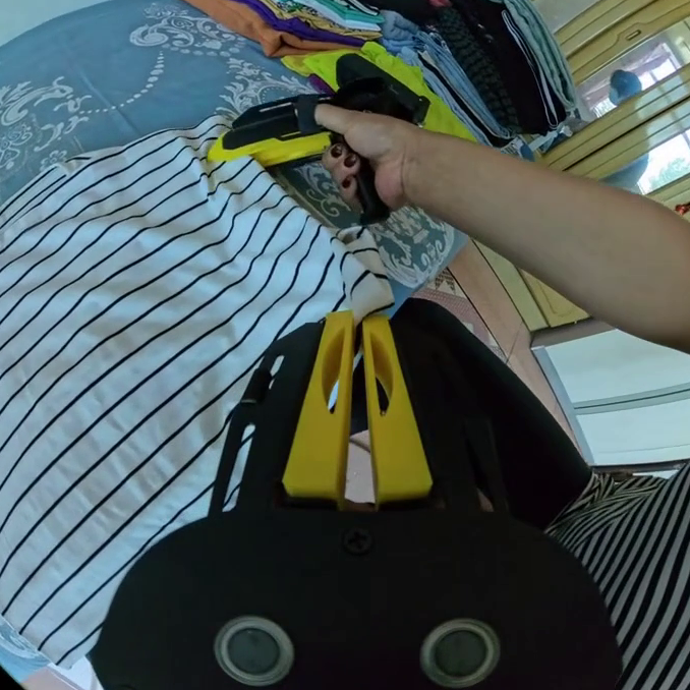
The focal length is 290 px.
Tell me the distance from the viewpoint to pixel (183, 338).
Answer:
241 mm
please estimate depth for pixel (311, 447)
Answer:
73 mm
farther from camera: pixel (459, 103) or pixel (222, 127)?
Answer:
pixel (459, 103)
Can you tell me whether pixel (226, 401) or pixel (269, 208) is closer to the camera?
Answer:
pixel (226, 401)
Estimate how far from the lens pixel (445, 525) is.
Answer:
51 mm
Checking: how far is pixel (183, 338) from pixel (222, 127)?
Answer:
291 mm
